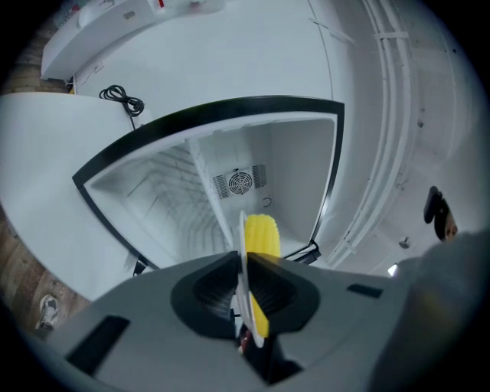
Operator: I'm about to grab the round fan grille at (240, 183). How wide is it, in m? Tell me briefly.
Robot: About 0.081 meters.
